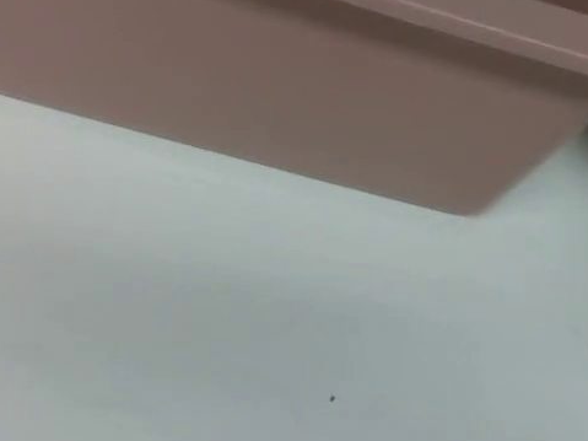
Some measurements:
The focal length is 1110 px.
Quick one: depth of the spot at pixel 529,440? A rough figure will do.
250 millimeters
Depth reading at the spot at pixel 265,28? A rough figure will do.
228 millimeters
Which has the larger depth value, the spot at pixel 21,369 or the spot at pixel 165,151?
the spot at pixel 165,151
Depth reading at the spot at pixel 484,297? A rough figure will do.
273 millimeters
